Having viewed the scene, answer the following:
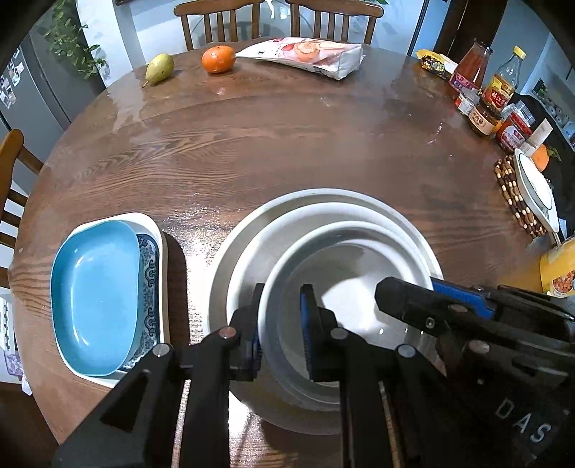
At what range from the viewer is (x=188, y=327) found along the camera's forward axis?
15.0 centimetres

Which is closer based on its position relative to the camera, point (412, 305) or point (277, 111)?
point (412, 305)

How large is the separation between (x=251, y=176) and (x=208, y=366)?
0.180 m

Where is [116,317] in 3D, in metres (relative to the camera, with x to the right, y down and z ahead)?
(-0.148, 0.070, 0.136)

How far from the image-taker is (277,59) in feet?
0.960

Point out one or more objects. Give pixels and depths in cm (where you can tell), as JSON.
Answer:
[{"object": "snack bag", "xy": [308, 55], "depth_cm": 26.8}, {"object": "larger white bowl", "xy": [272, 237], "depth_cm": 11.2}, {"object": "white patterned dish", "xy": [153, 248], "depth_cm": 15.9}, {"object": "round wooden table", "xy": [272, 136], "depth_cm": 23.3}, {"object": "blue dish", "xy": [93, 292]}, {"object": "pear", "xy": [159, 67], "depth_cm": 27.0}]

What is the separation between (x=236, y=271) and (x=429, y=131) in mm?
342

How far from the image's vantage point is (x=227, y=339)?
74 millimetres

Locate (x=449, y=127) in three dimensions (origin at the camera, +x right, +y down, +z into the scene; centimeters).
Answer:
(28.4, -19.0, 27.8)

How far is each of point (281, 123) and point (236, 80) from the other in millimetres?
150

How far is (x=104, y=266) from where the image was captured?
0.150m

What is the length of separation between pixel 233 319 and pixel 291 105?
27.4cm

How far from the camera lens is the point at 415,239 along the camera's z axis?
0.123m

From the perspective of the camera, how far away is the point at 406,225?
12.5cm

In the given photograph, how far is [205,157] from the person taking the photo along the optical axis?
0.714 ft

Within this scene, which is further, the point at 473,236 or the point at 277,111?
the point at 277,111

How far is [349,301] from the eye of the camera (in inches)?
4.90

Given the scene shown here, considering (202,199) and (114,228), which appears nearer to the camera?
(114,228)
